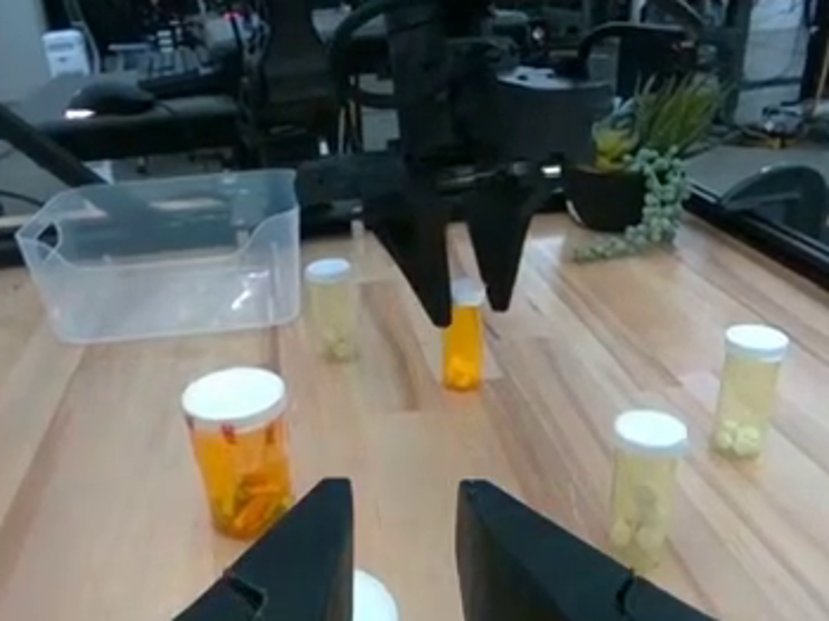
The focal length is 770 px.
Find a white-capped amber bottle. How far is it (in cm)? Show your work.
Position in the image: (754, 340)
Endpoints: (739, 455), (760, 326)
Size in pixels = sqrt((760 - 739)^2 + (455 - 326)^2) = 131 px
True size: about 6.5 cm
Depth = focal length * true size / size in pixels = 770 * 6.5 / 131 = 38.2 cm
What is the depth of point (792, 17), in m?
4.39
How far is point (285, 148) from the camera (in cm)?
69.6
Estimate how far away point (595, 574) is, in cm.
7.5
